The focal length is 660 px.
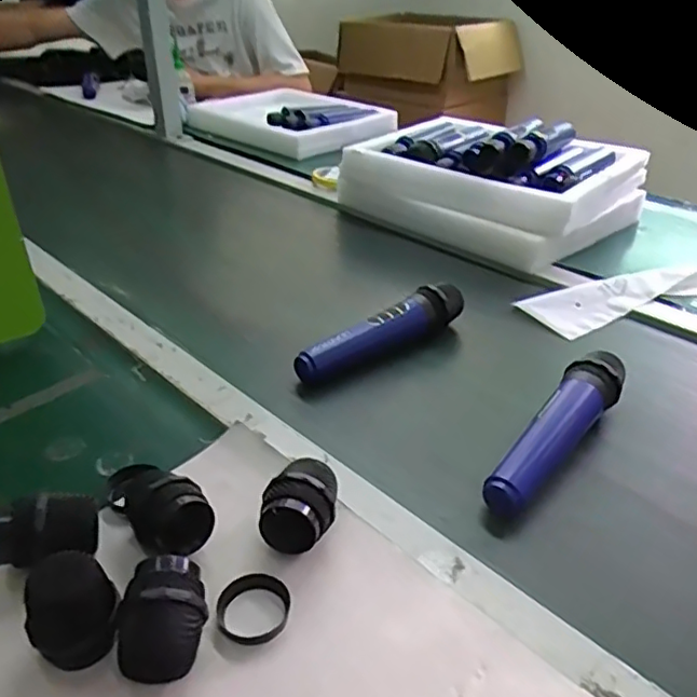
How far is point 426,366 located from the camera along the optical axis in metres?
0.671

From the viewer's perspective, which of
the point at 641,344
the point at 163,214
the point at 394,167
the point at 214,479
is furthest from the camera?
the point at 163,214

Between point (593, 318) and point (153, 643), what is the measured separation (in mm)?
563

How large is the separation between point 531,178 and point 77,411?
2.098 feet

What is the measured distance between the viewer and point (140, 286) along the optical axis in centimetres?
96.9

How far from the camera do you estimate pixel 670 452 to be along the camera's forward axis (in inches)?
22.40

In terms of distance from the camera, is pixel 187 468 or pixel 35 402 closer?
pixel 187 468

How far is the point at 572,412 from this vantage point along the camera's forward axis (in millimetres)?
528

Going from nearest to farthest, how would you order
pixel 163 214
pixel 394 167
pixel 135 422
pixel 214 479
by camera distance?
pixel 214 479
pixel 135 422
pixel 394 167
pixel 163 214

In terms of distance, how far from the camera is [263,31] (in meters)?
1.583

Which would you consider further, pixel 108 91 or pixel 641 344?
pixel 108 91

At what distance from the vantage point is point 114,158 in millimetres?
1067

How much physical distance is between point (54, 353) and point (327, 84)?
2.295 m

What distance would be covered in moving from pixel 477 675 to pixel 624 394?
1.052 feet

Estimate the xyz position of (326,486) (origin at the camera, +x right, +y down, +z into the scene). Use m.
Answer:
(-0.015, 0.090, 0.432)

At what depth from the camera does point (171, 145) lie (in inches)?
51.15

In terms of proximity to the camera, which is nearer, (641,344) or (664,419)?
(664,419)

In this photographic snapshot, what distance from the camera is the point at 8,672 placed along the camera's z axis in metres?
0.373

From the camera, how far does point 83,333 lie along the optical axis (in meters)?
0.665

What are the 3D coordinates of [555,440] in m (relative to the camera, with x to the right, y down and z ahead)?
(0.160, 0.071, 0.508)

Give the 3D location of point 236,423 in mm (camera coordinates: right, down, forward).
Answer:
(-91, 61, 534)

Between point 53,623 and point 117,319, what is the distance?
401mm

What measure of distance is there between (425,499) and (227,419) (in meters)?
0.178
